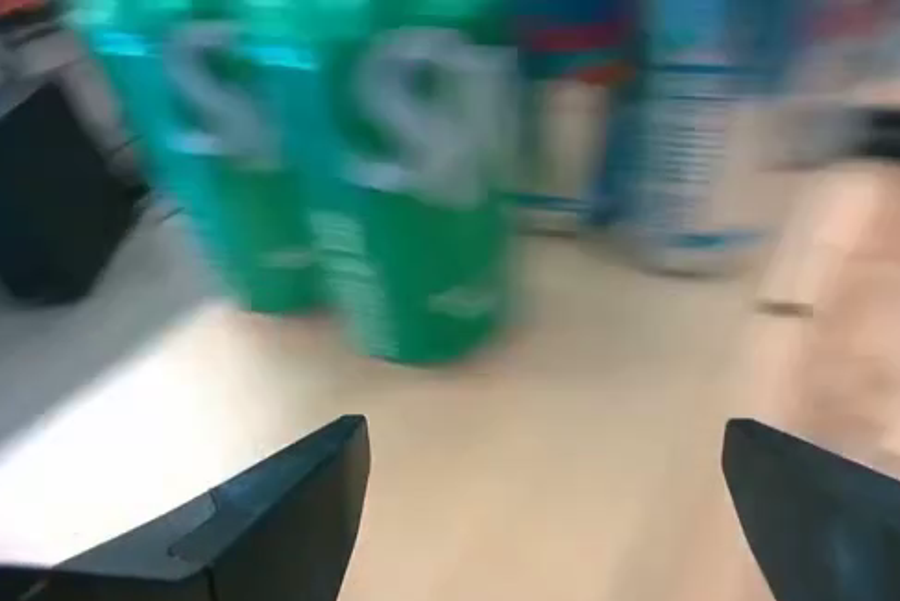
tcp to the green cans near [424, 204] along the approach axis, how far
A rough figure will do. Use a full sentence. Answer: For the fingertips to be even with the green cans near [424, 204], the arm must advance 74 mm.
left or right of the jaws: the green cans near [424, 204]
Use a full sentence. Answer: With respect to the fingers, the green cans near [424, 204] are located on the left.
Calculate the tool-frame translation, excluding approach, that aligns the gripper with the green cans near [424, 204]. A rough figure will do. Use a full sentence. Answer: The in-plane displacement from the gripper axis to the green cans near [424, 204] amounts to 30 mm to the left and 33 mm up.
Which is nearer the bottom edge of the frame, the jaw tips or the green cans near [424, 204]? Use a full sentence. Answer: The jaw tips are nearer the bottom of the frame than the green cans near [424, 204].
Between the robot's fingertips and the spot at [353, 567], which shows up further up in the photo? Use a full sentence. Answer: In the photo, the robot's fingertips appear further up.
